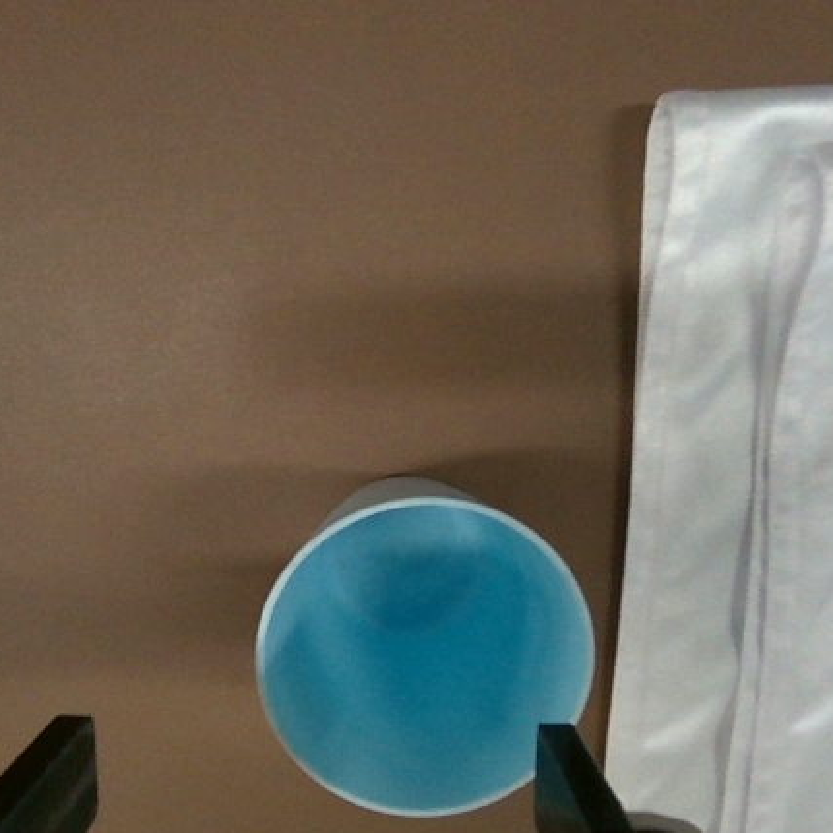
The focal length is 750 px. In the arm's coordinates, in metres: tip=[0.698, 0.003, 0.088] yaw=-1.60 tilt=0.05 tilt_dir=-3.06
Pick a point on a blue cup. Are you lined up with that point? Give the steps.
Blue cup: pixel (429, 655)
Spot straight below the gripper: (326, 674)
Offset right in the image ≈ 0.031 m
Offset up in the image ≈ -0.007 m (measured parallel to the ground, though from here the point appears above the landing spot)
Image right, in the arm's axes = (cos(yaw), sin(yaw)) = (cos(-1.60), sin(-1.60)) = (-0.029, -1.000)
Image up, in the arm's axes = (-sin(yaw), cos(yaw)) = (1.000, -0.029)
Move = offset right · image right + offset up · image up = 0.031 · (-0.029, -1.000) + (-0.007) · (1.000, -0.029) = (-0.008, -0.031) m
Target = tip + move = (0.698, 0.003) + (-0.008, -0.031) = (0.690, -0.028) m
Distance to move = √((-0.008)² + (-0.031)²) = 0.032 m
Lined up (within 0.02 m)? 0.032 ≥ 0.02, so no
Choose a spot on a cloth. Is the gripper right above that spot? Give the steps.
Cloth: pixel (824, 504)
Spot straight below the gripper: (326, 674)
Offset right in the image ≈ 0.162 m
Offset up in the image ≈ 0.038 m
Image right, in the arm's axes = (cos(yaw), sin(yaw)) = (cos(-1.60), sin(-1.60)) = (-0.029, -1.000)
Image up, in the arm's axes = (-sin(yaw), cos(yaw)) = (1.000, -0.029)
Move = offset right · image right + offset up · image up = 0.162 · (-0.029, -1.000) + 0.038 · (1.000, -0.029) = (0.033, -0.163) m
Target = tip + move = (0.698, 0.003) + (0.033, -0.163) = (0.731, -0.160) m
Distance to move = √(0.033² + (-0.163)²) = 0.166 m
Lined up (within 0.02 m)? 0.166 ≥ 0.02, so no
